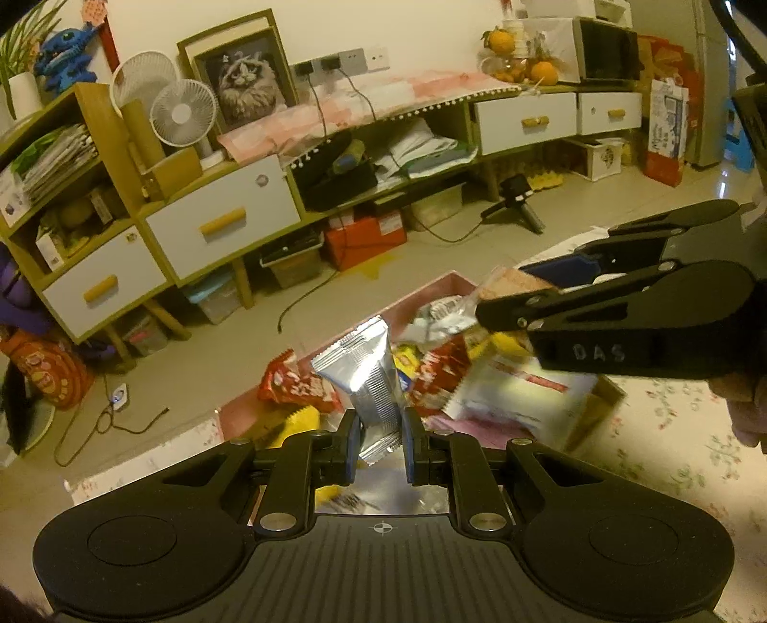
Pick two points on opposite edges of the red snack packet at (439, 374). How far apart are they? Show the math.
True span ≈ 2.9 cm
Edge pixels: (421, 362), (457, 386)
Span in pixels = √((457 - 421)² + (386 - 362)²) = 43 px
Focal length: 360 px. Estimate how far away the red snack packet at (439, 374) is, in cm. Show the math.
Depth = focal length · true span / span in pixels = 360 · 2.9 / 43 = 24.3 cm
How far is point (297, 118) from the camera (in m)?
0.771
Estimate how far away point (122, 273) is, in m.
0.736
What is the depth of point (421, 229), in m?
1.078
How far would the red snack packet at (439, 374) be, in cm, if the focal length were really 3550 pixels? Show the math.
Depth = focal length · true span / span in pixels = 3550 · 2.9 / 43 = 239.4 cm
